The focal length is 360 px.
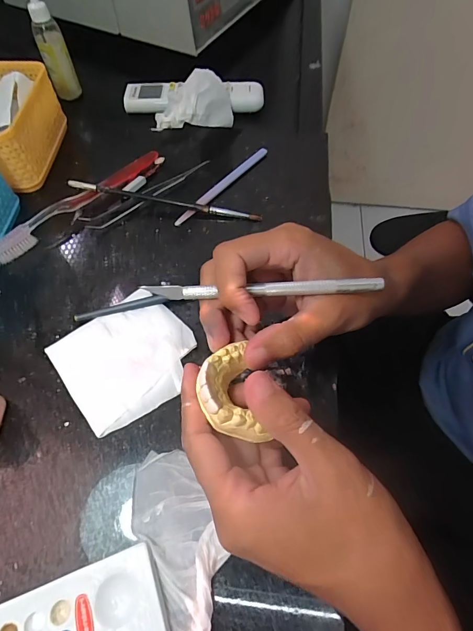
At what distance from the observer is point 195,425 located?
0.187 metres

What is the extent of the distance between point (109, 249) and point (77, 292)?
2.04 inches

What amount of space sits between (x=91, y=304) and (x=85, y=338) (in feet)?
0.110

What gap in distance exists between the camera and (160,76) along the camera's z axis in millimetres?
554

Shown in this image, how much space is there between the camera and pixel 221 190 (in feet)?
1.218

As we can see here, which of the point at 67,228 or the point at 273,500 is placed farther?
the point at 67,228

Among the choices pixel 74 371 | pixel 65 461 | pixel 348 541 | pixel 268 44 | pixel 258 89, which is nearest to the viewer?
pixel 348 541

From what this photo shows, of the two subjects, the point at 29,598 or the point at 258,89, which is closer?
the point at 29,598

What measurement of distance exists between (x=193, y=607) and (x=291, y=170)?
38.1 centimetres

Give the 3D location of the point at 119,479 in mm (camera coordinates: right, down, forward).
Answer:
(-76, 107, 237)

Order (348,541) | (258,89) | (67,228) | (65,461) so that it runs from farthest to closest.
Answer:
(258,89) → (67,228) → (65,461) → (348,541)

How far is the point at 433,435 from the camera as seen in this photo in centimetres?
42.7

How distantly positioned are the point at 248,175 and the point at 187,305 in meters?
0.173

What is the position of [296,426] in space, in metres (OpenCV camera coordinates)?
(0.028, 0.051, 0.167)

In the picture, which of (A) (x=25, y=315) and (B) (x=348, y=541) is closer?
(B) (x=348, y=541)

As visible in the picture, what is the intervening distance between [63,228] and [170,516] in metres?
0.270

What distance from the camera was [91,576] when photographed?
203mm

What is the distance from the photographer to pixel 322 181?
0.380 meters

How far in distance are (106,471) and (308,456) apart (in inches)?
5.73

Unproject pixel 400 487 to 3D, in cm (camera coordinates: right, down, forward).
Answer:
(18.3, 19.2, 40.5)

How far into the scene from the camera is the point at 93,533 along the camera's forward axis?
0.222 m

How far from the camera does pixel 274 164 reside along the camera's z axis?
0.399m

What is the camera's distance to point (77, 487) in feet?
0.771
